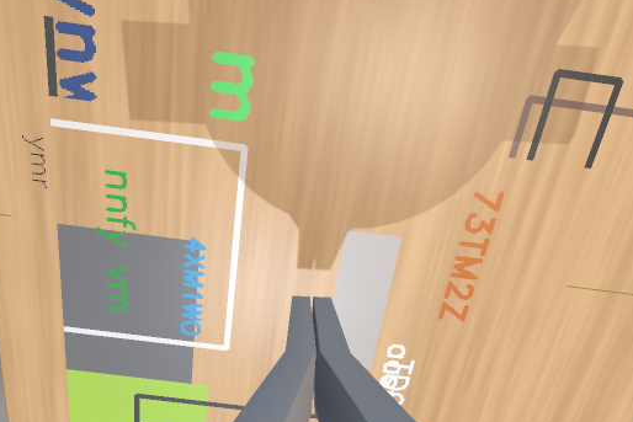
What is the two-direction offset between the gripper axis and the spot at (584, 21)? right: 3 inches / up: 3 inches
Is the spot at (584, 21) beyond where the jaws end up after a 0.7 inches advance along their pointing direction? yes
